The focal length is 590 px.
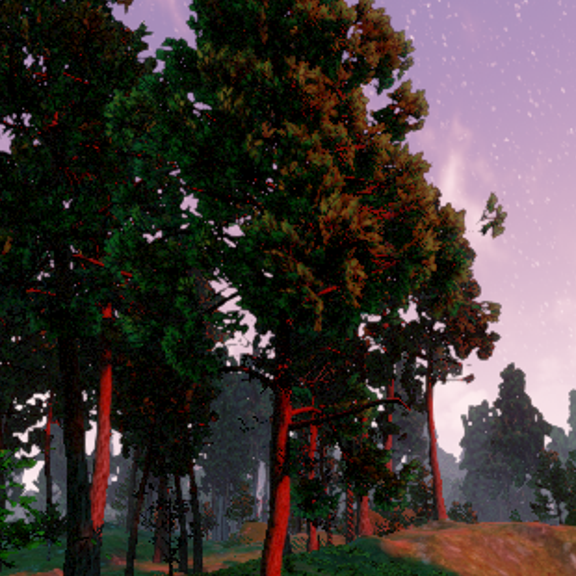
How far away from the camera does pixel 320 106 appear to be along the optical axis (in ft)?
46.1

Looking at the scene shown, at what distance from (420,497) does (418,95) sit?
63130mm

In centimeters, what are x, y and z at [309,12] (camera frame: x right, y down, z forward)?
(44, -588, 1467)

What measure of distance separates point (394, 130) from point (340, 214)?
15.9 ft

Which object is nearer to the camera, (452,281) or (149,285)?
(149,285)

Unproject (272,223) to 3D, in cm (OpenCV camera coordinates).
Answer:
(-28, -97, 1037)

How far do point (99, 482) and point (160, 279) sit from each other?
89.5ft

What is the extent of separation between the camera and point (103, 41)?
72.4 feet

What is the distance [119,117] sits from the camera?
12.4m

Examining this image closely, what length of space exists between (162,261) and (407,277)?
5.01 metres

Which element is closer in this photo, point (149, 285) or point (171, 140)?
point (149, 285)

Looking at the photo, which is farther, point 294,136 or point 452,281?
point 452,281

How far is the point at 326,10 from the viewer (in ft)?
46.9

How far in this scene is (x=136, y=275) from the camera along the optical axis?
12610 millimetres

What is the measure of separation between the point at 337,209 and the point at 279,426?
5377 mm

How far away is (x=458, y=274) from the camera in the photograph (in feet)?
44.8

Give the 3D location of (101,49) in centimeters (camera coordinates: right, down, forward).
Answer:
(-632, -771, 2184)

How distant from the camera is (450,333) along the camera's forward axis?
54.3 metres

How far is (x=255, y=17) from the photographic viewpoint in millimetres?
13904

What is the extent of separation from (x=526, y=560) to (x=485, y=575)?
17.5ft

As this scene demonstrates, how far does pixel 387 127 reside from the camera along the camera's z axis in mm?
14672
